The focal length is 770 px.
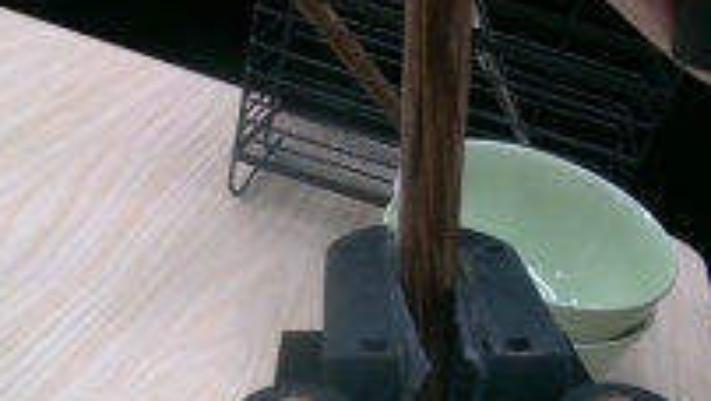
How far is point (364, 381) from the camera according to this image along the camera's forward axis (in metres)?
0.08

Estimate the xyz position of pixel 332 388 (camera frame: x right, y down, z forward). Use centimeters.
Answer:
(-0.2, 1.9, 7.8)

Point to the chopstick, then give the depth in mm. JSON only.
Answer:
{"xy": [434, 68], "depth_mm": 89}

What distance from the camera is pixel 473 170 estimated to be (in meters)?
0.36

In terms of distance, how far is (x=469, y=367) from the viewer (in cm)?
8.1

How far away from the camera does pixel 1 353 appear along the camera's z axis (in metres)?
0.30

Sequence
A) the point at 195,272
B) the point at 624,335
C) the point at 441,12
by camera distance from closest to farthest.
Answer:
the point at 441,12
the point at 624,335
the point at 195,272

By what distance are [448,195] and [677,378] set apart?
0.35m

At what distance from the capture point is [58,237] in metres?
0.37

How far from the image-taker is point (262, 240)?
0.41 meters

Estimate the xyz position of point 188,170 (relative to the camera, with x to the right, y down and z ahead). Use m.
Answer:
(-0.099, -0.017, 0.452)

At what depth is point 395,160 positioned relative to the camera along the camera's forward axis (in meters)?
0.51

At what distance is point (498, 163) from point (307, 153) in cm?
16.6

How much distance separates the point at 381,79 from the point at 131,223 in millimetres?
156

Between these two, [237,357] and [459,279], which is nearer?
[459,279]

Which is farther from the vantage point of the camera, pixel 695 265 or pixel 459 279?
pixel 695 265

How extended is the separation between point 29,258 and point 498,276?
0.31 meters

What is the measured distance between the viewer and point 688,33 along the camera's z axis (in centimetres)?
16.7
